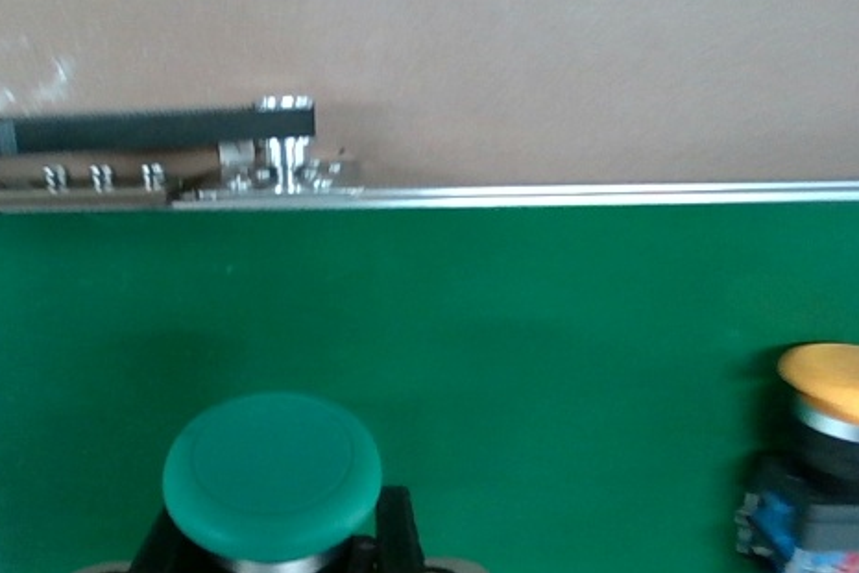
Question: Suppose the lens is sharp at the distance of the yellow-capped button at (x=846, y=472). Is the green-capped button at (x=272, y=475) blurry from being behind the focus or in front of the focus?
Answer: in front of the focus

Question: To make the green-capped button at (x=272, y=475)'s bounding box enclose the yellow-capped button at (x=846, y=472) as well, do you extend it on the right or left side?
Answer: right

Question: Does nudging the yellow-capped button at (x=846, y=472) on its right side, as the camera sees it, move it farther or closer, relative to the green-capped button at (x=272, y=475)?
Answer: closer

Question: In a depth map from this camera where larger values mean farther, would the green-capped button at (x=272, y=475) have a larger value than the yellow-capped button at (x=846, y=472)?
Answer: no

